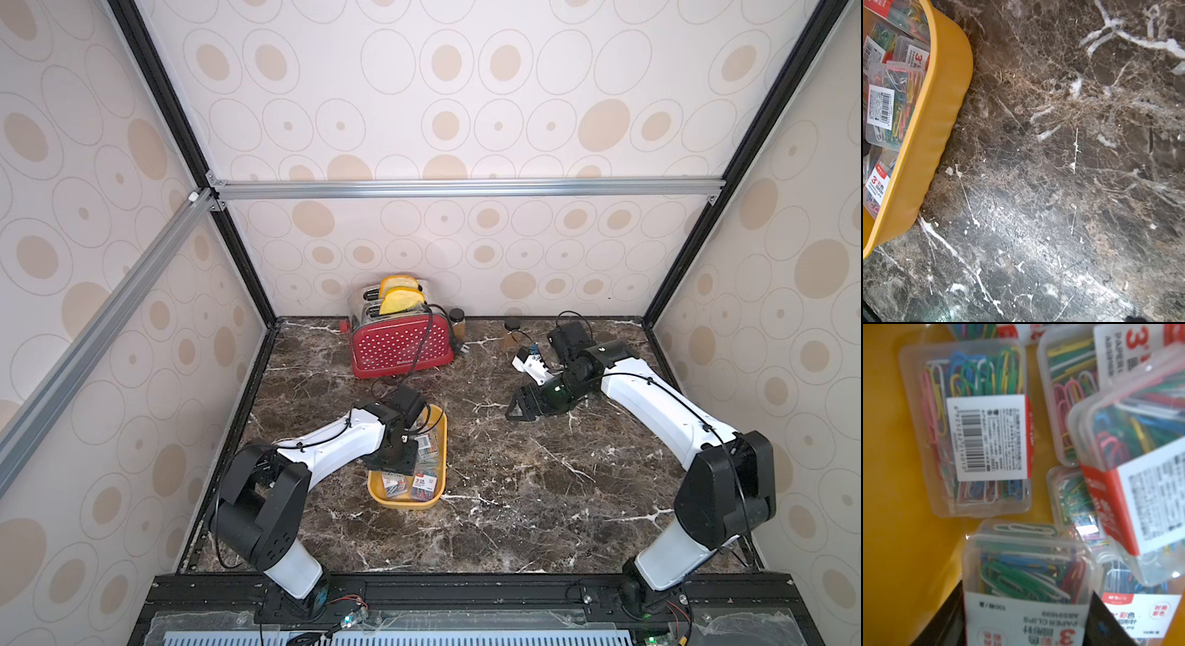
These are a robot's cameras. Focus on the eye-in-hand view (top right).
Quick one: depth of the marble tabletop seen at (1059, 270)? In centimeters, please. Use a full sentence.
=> In this image, the depth of the marble tabletop seen at (1059, 270) is roughly 25cm.
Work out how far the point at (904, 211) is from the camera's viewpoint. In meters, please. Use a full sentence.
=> From the lens, the point at (904, 211) is about 0.28m away.
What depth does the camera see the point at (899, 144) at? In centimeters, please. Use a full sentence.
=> Relative to the camera, the point at (899, 144) sits at a depth of 26cm.
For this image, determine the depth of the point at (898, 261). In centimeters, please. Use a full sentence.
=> In this image, the depth of the point at (898, 261) is roughly 34cm.
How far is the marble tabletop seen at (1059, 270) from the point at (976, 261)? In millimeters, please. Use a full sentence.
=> distance from the marble tabletop seen at (1059, 270) to the point at (976, 261) is roughly 88mm
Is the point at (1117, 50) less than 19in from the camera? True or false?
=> true
